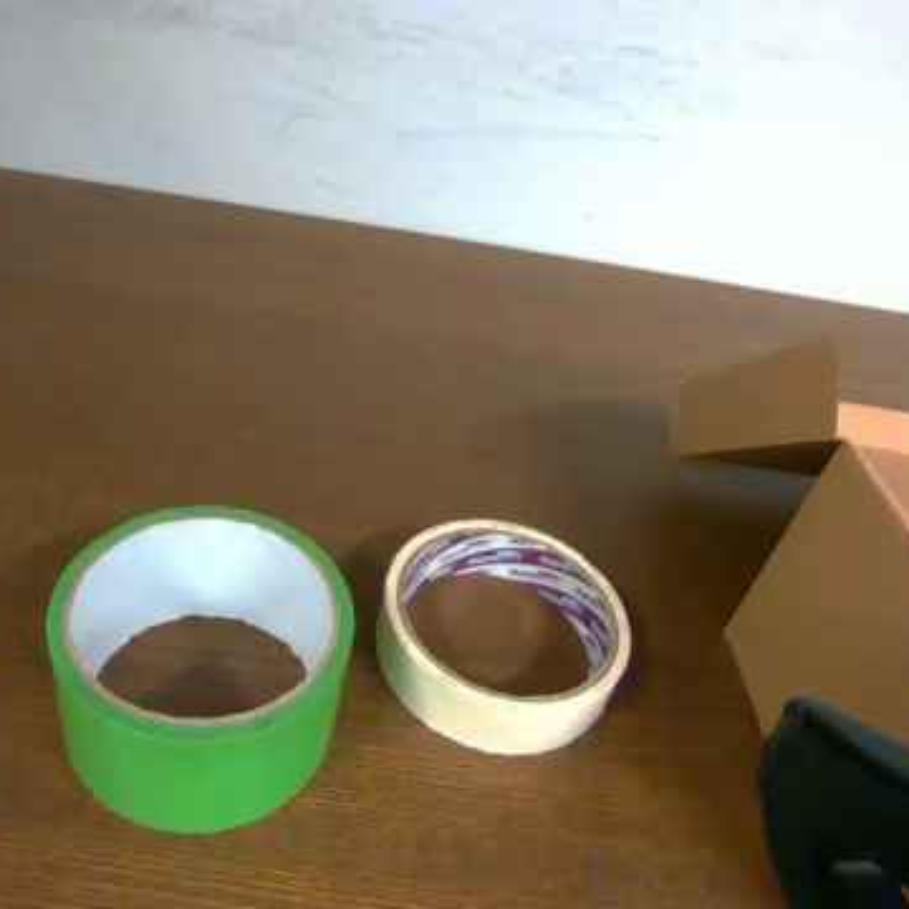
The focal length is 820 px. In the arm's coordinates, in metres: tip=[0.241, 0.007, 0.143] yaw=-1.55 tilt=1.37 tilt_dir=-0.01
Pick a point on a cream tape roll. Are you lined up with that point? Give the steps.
Cream tape roll: pixel (503, 640)
Going straight down, the gripper lands: below the image
Error right in the image ~ 0.072 m
Error up in the image ~ 0.151 m
Image right, in the arm's axes = (cos(yaw), sin(yaw)) = (cos(-1.55), sin(-1.55)) = (0.021, -1.000)
Image up, in the arm's axes = (-sin(yaw), cos(yaw)) = (1.000, 0.021)
Move = error right * image right + error up * image up = 0.072 * (0.021, -1.000) + 0.151 * (1.000, 0.021) = (0.153, -0.069) m
New position = tip + move = (0.241, 0.007) + (0.153, -0.069) = (0.394, -0.062) m
Length of the move = sqrt(0.153**2 + (-0.069)**2) = 0.168 m
Lined up (within 0.02 m)? 0.168 >= 0.02, so no
